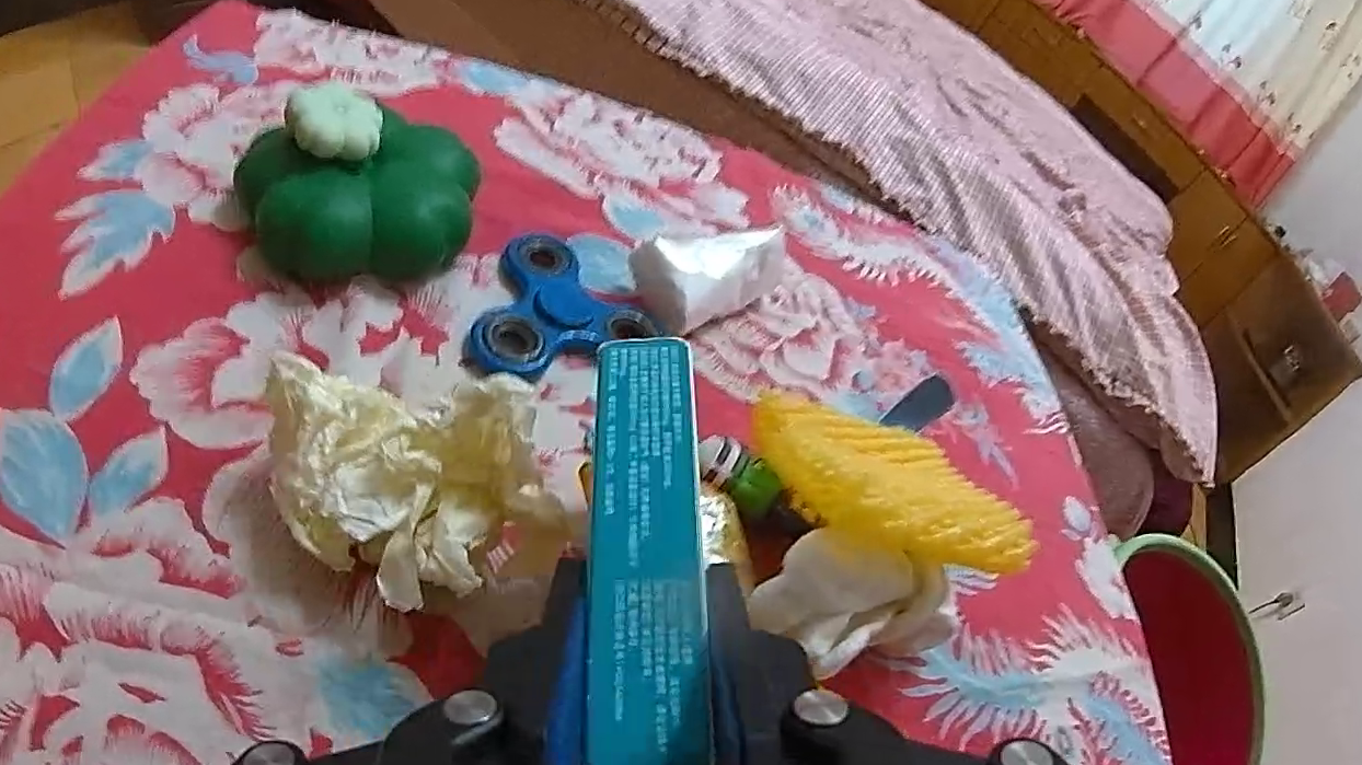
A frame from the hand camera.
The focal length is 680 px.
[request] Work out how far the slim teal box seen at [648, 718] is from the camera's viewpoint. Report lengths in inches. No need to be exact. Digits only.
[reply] 4
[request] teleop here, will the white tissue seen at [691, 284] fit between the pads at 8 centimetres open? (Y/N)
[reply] Y.
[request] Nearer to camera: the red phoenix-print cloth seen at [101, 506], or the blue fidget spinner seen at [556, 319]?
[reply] red phoenix-print cloth
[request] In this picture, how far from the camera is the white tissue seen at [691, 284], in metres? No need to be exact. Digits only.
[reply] 0.25
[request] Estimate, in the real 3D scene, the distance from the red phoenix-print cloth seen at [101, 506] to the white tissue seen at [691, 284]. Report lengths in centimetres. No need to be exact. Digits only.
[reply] 21
